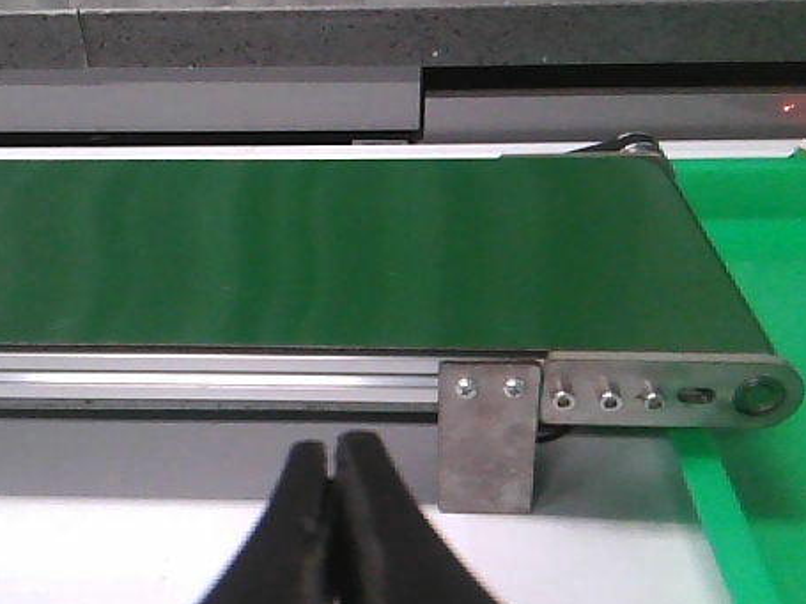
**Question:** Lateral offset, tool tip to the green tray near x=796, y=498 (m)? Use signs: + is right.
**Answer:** +0.164

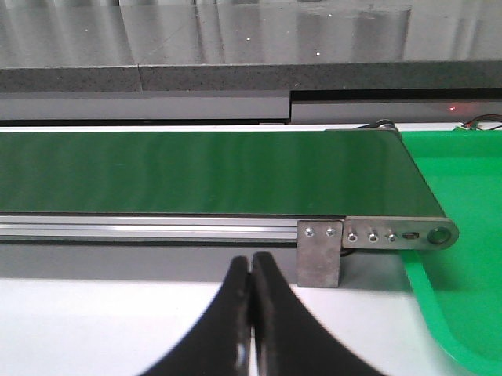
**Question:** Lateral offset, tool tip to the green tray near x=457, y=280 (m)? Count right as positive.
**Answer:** +0.167

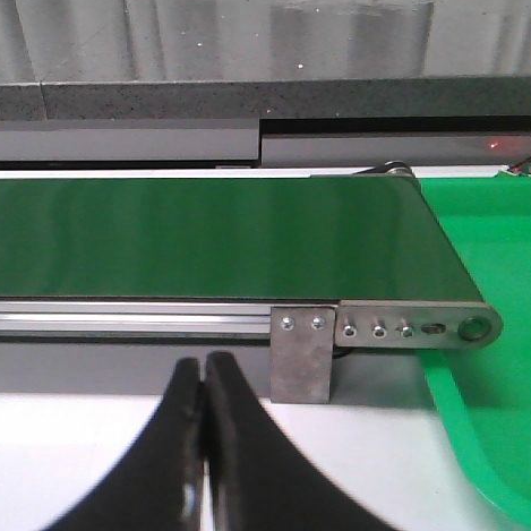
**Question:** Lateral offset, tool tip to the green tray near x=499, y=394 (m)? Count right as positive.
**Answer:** +0.165

